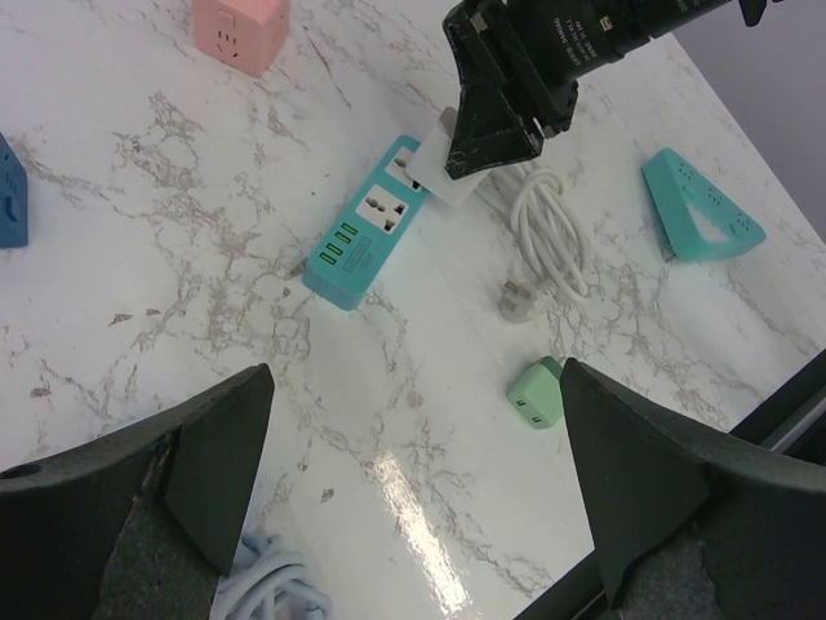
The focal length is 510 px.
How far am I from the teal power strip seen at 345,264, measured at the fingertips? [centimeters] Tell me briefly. 23.8 cm from the fingertips.
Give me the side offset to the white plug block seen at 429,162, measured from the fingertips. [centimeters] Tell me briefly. Best guess: 0.9 cm right.
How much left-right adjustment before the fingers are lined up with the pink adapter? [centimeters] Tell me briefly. 14.1 cm left, more or less.
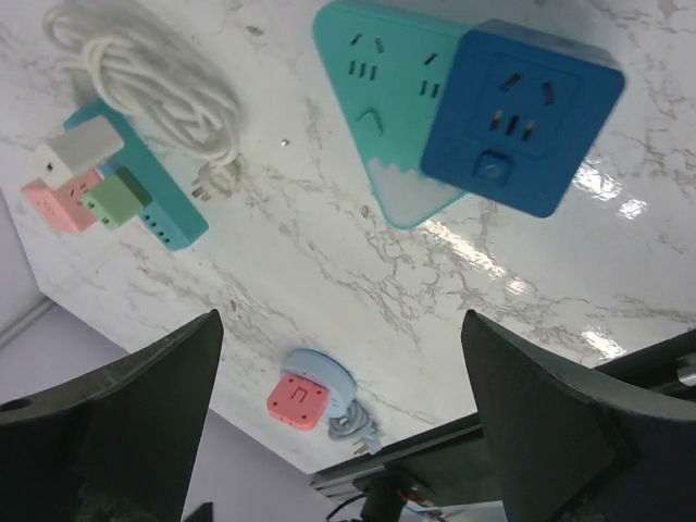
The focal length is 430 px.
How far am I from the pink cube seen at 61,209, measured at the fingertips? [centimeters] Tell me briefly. 44.5 cm from the fingertips.
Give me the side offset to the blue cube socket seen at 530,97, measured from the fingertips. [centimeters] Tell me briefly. Best guess: 6.9 cm right.
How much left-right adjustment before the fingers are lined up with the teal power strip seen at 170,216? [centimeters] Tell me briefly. 17.3 cm left, more or less.
